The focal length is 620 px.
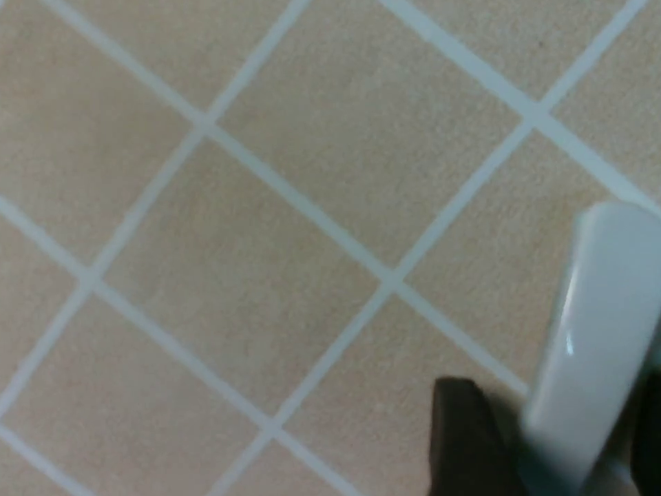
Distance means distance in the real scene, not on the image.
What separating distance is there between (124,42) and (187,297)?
2.05 inches

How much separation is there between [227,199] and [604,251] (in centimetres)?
7.1

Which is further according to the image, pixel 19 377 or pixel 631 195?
pixel 19 377

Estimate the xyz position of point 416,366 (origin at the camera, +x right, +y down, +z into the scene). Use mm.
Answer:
(17, 24, 125)

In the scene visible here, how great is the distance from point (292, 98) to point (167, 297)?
0.05 meters

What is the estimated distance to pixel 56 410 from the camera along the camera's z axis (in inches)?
5.36

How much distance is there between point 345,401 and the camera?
127 millimetres

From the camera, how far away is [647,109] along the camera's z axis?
11.3 centimetres

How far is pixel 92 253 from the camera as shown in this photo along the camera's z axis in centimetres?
13.1

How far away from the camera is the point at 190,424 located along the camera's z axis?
0.435 feet

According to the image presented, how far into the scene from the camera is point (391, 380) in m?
0.13

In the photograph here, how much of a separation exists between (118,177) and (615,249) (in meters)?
0.10

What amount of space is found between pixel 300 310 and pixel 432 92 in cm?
4.9

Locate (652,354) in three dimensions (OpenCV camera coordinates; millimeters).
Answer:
(61, 20, 118)

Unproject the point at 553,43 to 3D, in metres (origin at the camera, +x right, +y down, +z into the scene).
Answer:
(0.040, -0.037, 0.114)

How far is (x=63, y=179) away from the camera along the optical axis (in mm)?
130

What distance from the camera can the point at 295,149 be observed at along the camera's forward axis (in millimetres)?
122

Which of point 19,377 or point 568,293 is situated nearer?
point 568,293

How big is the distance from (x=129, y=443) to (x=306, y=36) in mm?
92

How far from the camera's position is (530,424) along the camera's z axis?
11.4 cm
